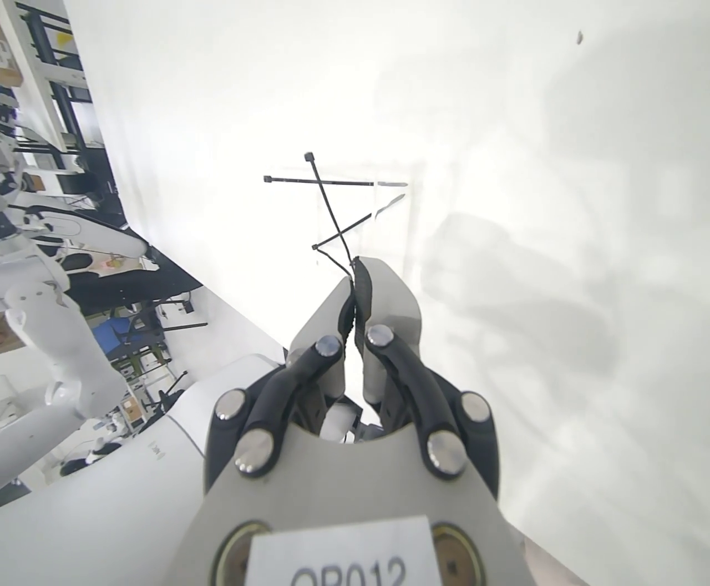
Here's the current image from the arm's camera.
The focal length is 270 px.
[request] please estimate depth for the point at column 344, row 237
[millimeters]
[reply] I'd estimate 207 mm.
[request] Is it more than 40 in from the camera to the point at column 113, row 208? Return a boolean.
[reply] true
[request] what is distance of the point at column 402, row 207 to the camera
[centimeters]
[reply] Roughly 16.9 cm.
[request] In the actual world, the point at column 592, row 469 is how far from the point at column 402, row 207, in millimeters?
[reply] Roughly 191 mm.
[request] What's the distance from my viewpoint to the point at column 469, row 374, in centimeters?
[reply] About 17.4 cm from the camera.
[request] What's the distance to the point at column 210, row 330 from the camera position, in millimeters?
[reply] 2585 mm or so.
